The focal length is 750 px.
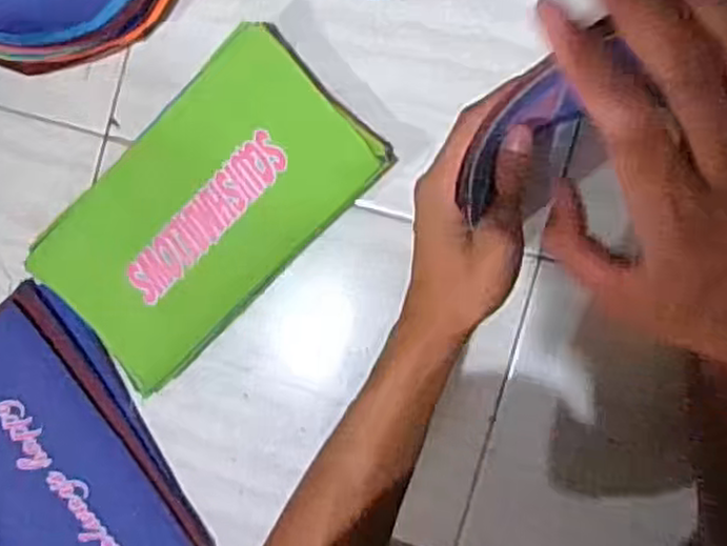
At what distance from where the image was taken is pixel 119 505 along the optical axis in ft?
2.258

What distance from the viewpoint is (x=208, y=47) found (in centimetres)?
63.7

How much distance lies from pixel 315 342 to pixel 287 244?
0.090 metres

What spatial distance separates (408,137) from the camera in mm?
631

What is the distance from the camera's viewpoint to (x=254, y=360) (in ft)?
2.178

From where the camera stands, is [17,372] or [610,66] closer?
[610,66]

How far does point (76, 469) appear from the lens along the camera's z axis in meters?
0.691

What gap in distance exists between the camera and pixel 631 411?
645mm

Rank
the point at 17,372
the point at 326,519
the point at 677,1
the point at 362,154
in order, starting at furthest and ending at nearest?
the point at 17,372 → the point at 362,154 → the point at 326,519 → the point at 677,1

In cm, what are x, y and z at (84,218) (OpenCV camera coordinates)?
(-24.5, -4.8, 62.8)

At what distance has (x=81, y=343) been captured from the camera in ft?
2.207

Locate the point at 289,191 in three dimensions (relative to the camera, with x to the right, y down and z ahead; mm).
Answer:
(-65, -71, 637)

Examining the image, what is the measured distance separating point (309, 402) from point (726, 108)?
1.524 ft

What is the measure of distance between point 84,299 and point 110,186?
10.3 centimetres

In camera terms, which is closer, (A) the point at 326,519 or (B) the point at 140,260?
(A) the point at 326,519

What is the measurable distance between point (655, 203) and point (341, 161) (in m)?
0.371

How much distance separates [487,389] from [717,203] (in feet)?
1.275

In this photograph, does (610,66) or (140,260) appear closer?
(610,66)

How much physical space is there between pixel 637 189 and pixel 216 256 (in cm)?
42.5

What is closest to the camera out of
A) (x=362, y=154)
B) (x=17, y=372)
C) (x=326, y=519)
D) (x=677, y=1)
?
(x=677, y=1)

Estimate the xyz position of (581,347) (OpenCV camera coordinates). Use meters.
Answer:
(0.175, 0.059, 0.643)

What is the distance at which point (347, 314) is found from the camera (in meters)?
0.659

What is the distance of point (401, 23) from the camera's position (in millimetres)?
623
